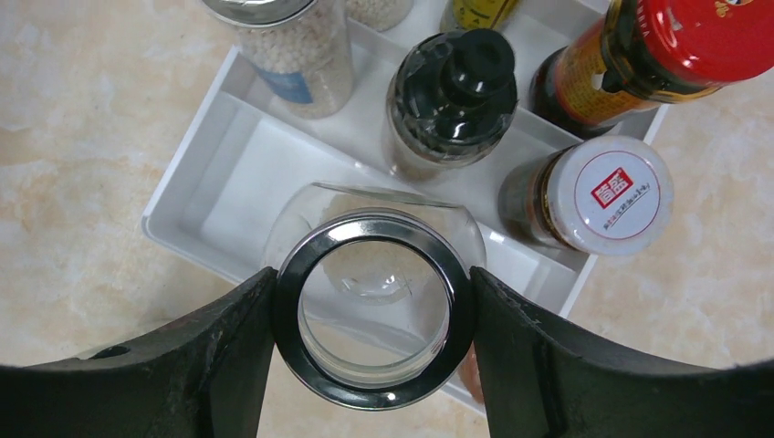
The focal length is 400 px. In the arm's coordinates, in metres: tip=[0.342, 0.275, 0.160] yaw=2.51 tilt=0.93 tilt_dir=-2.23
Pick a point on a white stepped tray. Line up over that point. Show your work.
White stepped tray: pixel (254, 152)
Where the gripper would land: (376, 276)
Gap right in the image ≈ -0.086 m
Gap up in the image ≈ 0.078 m
Image right, in the arm's axes = (cos(yaw), sin(yaw)) = (cos(2.51), sin(2.51)) = (-0.807, 0.590)
Image up, in the arm's axes = (-sin(yaw), cos(yaw)) = (-0.590, -0.807)
Move = gap right × image right + gap up × image up = -0.086 × (-0.807, 0.590) + 0.078 × (-0.590, -0.807) = (0.023, -0.114) m
Goal = tip + move = (0.342, 0.275) + (0.023, -0.114) = (0.365, 0.161) m
Length of the move = √(0.023² + (-0.114)²) = 0.116 m
Already lined up (within 0.02 m)? 0.116 ≥ 0.02, so no
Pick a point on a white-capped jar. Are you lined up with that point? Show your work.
White-capped jar: pixel (587, 198)
Where the gripper would land: (376, 276)
Gap right in the image ≈ 0.106 m
Gap up in the image ≈ 0.035 m
Image right, in the arm's axes = (cos(yaw), sin(yaw)) = (cos(2.51), sin(2.51)) = (-0.807, 0.590)
Image up, in the arm's axes = (-sin(yaw), cos(yaw)) = (-0.590, -0.807)
Move = gap right × image right + gap up × image up = 0.106 × (-0.807, 0.590) + 0.035 × (-0.590, -0.807) = (-0.106, 0.034) m
Goal = tip + move = (0.342, 0.275) + (-0.106, 0.034) = (0.236, 0.309) m
Length of the move = √((-0.106)² + 0.034²) = 0.111 m
Lined up (within 0.02 m)? 0.111 ≥ 0.02, so no
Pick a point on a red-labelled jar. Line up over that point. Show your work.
Red-labelled jar: pixel (667, 49)
Where the gripper would land: (376, 276)
Gap right in the image ≈ 0.119 m
Gap up in the image ≈ 0.092 m
Image right, in the arm's axes = (cos(yaw), sin(yaw)) = (cos(2.51), sin(2.51)) = (-0.807, 0.590)
Image up, in the arm's axes = (-sin(yaw), cos(yaw)) = (-0.590, -0.807)
Move = gap right × image right + gap up × image up = 0.119 × (-0.807, 0.590) + 0.092 × (-0.590, -0.807) = (-0.150, -0.004) m
Goal = tip + move = (0.342, 0.275) + (-0.150, -0.004) = (0.192, 0.271) m
Length of the move = √((-0.150)² + (-0.004)²) = 0.150 m
Already lined up (within 0.02 m)? 0.150 ≥ 0.02, so no
